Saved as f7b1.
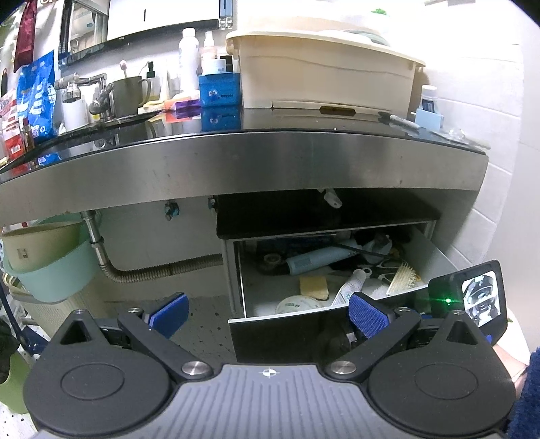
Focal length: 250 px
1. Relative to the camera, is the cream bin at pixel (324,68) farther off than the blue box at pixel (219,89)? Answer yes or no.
No.
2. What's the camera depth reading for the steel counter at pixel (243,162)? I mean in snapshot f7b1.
~0.275 metres.
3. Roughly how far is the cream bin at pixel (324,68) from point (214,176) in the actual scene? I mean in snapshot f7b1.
~0.340 metres.
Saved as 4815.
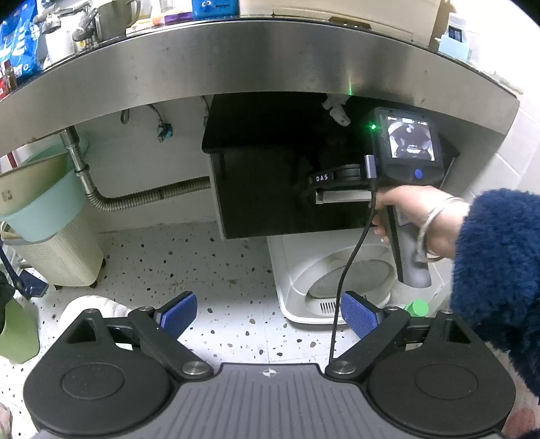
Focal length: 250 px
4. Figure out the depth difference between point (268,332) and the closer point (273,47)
~0.599 metres.
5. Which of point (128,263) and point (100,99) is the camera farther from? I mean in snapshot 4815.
Point (128,263).
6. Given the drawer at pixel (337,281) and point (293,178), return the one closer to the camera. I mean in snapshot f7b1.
Point (293,178).
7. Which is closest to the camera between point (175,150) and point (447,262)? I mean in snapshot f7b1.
Point (175,150).
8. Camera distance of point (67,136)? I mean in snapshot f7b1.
~0.543 metres.
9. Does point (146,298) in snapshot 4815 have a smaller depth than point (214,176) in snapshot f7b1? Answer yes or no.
No.
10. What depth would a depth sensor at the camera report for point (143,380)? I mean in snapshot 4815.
~0.051 metres.
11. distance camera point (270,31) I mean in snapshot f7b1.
~0.337 metres.
